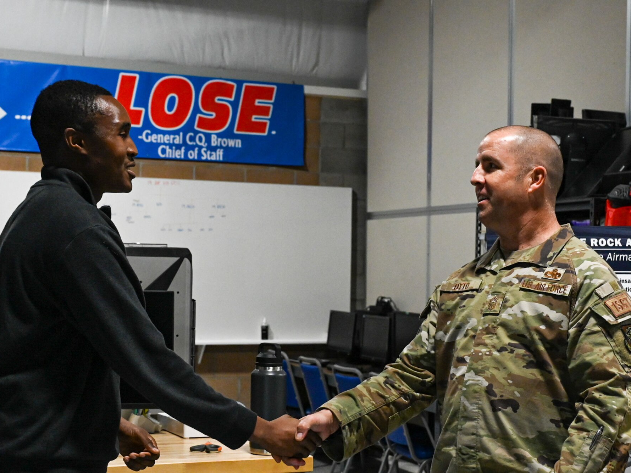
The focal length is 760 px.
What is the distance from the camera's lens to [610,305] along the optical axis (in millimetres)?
1729

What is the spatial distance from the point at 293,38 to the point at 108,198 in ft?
7.37

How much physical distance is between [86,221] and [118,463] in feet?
3.25

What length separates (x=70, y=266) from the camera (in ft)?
4.84

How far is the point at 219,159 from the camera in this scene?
6529 millimetres

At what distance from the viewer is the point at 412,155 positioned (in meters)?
6.23

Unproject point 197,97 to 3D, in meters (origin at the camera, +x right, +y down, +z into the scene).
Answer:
(-1.01, -1.20, 6.52)

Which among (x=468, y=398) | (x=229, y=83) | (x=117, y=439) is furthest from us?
(x=229, y=83)

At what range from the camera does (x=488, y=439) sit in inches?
72.8

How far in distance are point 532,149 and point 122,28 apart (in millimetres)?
5164

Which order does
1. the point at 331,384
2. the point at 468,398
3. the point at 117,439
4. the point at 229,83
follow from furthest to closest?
the point at 229,83 → the point at 331,384 → the point at 468,398 → the point at 117,439

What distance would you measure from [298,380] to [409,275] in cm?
139

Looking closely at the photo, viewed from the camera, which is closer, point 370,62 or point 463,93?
point 463,93

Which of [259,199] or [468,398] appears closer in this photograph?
[468,398]

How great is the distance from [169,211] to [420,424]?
2.78 m

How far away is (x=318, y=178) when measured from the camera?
6.88 m

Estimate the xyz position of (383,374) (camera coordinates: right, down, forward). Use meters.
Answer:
(0.19, 0.39, 2.16)

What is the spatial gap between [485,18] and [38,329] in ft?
15.3

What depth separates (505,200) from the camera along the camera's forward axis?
1981mm

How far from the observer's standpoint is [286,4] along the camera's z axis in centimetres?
684

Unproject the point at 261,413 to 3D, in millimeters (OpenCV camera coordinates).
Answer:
(-163, 534, 2283)

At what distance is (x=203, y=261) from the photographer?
6.33 m

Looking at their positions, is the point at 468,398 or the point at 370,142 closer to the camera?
the point at 468,398
